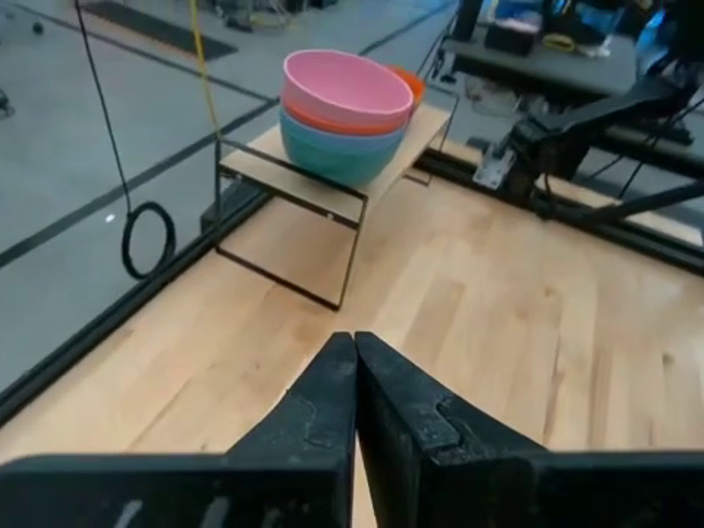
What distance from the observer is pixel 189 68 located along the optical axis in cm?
318.8

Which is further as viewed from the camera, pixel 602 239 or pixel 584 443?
pixel 602 239

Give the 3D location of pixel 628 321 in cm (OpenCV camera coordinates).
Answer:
(41.1, 8.7, 73.8)

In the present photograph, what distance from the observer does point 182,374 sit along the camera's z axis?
1.663 ft

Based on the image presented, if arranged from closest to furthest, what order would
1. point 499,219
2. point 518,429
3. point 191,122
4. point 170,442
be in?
point 170,442
point 518,429
point 499,219
point 191,122

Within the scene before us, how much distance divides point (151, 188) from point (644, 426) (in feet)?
6.760

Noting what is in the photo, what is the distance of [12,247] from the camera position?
167.0cm

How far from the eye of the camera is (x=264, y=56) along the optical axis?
357.2 centimetres

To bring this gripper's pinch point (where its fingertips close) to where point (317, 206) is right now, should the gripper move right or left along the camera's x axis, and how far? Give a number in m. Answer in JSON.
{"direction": "left", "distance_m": 0.043}

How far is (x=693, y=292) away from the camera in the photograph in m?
0.825

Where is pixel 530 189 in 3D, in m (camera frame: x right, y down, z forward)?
(0.333, -0.139, 0.923)

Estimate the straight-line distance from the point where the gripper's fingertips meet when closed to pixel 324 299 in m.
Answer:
0.530

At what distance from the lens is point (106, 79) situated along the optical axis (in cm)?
281.5

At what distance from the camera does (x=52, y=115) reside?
238.9 centimetres

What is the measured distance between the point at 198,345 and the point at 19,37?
3.591 metres

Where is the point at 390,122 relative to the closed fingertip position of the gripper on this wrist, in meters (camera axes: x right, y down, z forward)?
(0.038, -0.169, 0.396)

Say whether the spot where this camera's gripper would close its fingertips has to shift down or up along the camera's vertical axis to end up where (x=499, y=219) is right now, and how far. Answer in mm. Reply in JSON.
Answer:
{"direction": "up", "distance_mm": 101}

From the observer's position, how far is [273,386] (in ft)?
1.711

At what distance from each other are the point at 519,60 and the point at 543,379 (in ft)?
2.793

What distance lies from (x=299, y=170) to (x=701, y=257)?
758 mm

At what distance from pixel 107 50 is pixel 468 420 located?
3.803 metres

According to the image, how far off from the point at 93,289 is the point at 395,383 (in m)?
1.791

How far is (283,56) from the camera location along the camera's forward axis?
364.2cm

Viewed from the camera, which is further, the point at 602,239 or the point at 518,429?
the point at 602,239

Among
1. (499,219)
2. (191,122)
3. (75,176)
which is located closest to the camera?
(499,219)

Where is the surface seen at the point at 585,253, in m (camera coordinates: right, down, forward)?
(0.403, -0.019, 0.855)

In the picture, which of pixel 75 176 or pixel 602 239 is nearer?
pixel 602 239
